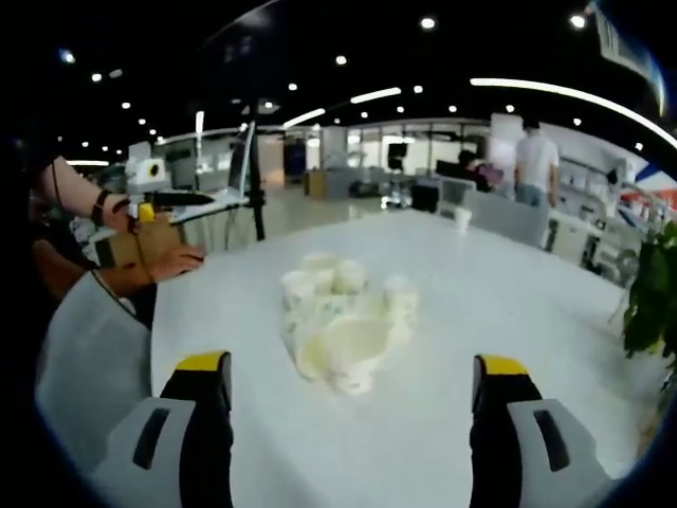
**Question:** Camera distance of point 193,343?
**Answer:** 0.286 metres

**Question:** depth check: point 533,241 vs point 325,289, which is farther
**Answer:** point 533,241

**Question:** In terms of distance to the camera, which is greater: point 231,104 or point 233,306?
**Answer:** point 231,104

